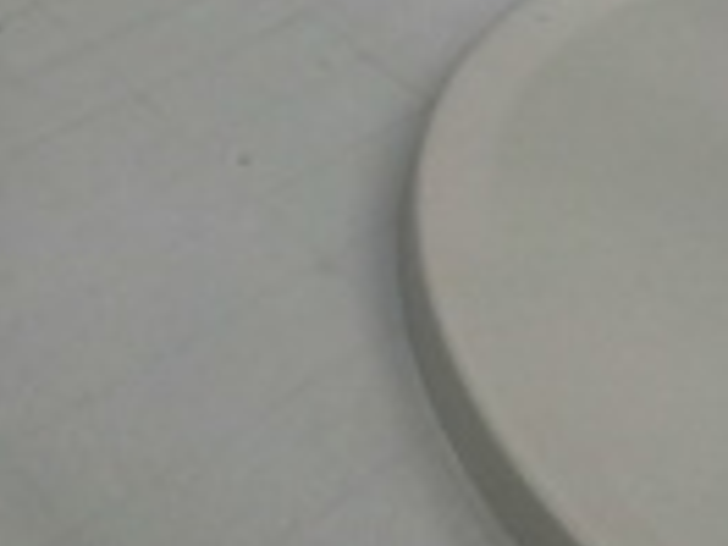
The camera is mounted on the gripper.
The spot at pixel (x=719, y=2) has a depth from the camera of 28.1 cm.
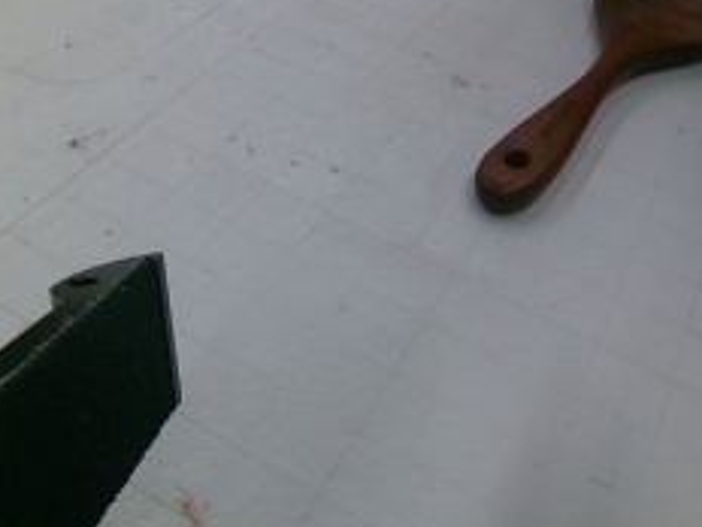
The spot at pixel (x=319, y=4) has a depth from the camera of 29.7 cm.
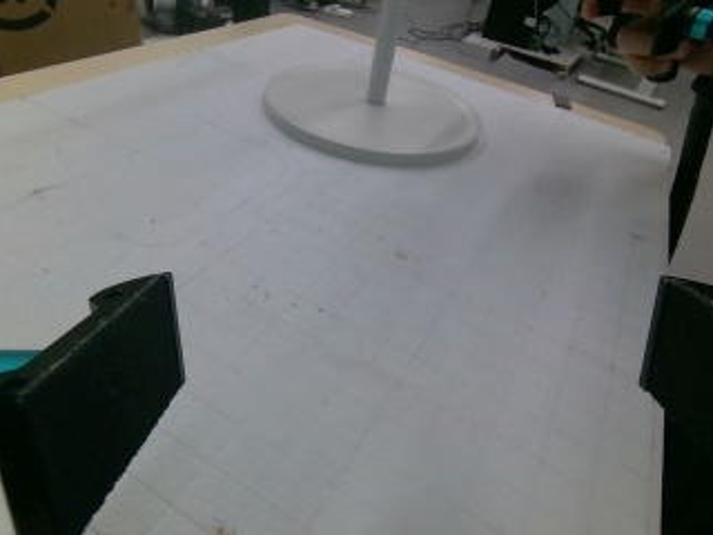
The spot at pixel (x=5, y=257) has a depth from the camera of 26.0 cm.
